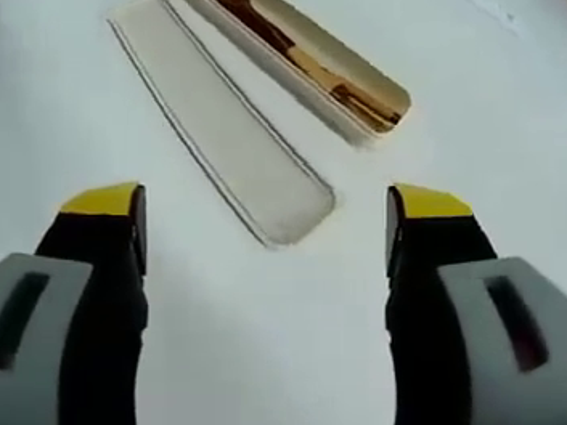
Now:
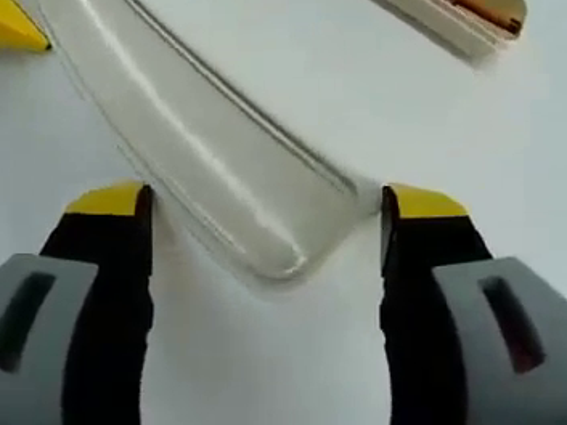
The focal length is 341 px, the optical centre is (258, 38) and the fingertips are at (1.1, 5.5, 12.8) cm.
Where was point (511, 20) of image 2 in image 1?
[393, 113]
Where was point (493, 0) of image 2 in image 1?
[381, 95]
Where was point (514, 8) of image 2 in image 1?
[399, 102]
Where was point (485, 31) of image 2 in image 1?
[363, 124]
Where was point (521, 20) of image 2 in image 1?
[402, 113]
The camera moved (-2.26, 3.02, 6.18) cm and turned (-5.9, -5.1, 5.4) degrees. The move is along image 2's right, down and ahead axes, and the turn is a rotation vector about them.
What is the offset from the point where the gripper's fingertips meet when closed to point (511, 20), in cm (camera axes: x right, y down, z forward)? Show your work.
Match in image 1: (393, 113)
Lens distortion: too large to triangulate
Depth by eye ≈ 14.7 cm
Right of the camera ≈ 13.7 cm
Down from the camera ≈ -1.0 cm
Offset = (right, down, depth) - fingertips = (13.7, -1.0, 14.7) - (1.1, 5.5, 12.8) = (12.6, -6.5, 1.9) cm
Between the fingers? no
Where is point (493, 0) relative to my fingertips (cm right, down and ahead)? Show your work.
Match in image 1: (381, 95)
Lens distortion: too large to triangulate
Depth by eye ≈ 15.7 cm
Right of the camera ≈ 13.2 cm
Down from the camera ≈ -2.1 cm
Offset = (right, down, depth) - fingertips = (13.2, -2.1, 15.7) - (1.1, 5.5, 12.8) = (12.1, -7.6, 2.9) cm
Between the fingers? no
